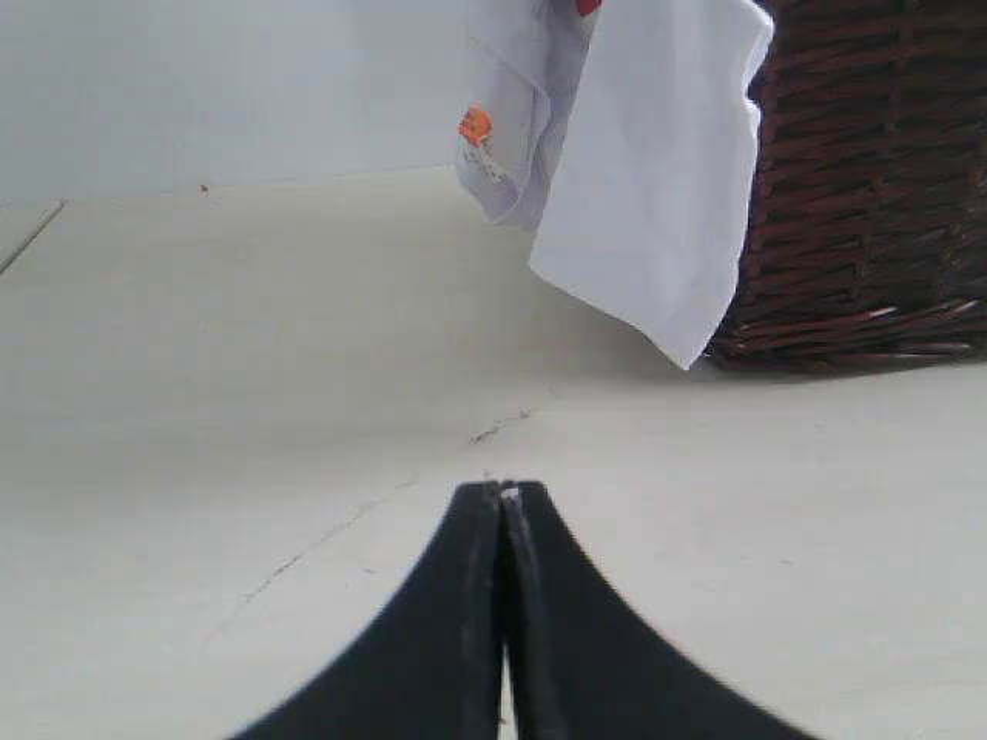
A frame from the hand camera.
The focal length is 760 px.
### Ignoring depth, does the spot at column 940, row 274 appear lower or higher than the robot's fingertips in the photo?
Higher

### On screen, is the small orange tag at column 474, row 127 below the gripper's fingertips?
No

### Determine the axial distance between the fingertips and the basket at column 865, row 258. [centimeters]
24.9 centimeters

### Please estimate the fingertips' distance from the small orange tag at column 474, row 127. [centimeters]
31.6 centimeters

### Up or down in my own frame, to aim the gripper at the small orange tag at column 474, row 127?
Up

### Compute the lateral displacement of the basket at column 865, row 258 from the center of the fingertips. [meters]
Right 0.175 meters

